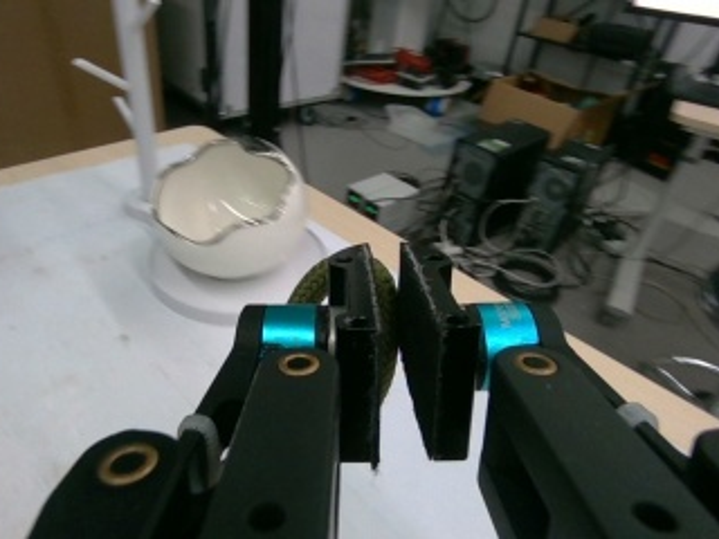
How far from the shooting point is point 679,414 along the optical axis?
39.9 centimetres

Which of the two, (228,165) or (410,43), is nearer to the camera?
(228,165)

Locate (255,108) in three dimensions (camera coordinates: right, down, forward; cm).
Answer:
(-32.9, -50.3, 151.3)

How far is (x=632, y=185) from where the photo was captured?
2363 millimetres

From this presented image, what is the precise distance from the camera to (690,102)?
1.159m

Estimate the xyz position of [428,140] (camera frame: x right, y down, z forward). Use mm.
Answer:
(361, -688, 2622)

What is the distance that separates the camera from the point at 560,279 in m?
1.664

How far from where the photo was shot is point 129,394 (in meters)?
0.338

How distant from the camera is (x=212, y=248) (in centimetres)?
37.5

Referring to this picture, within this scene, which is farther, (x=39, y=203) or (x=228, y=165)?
(x=39, y=203)

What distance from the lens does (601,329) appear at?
1509mm

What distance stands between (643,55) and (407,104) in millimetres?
1241

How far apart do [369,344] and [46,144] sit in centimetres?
213.1

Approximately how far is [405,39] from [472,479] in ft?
10.502

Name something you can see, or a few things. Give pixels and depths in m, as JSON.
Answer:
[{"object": "bowl", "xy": [225, 212], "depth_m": 0.462}]

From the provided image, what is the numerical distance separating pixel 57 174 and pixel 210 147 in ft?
0.841

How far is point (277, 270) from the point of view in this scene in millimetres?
446

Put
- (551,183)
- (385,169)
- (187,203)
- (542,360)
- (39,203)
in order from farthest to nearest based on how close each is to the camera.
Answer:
(385,169), (551,183), (39,203), (187,203), (542,360)
